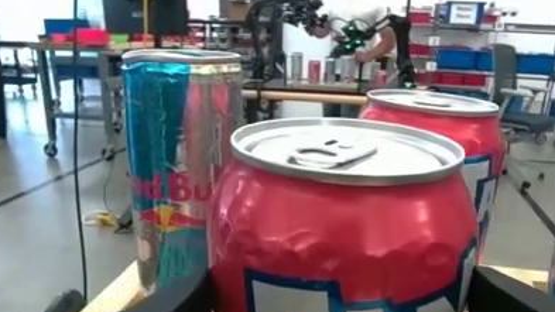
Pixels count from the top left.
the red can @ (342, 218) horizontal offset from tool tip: left 0.3 cm
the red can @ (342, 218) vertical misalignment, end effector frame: up 2.5 cm
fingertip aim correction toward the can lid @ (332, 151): left 0.4 cm / up 3.4 cm
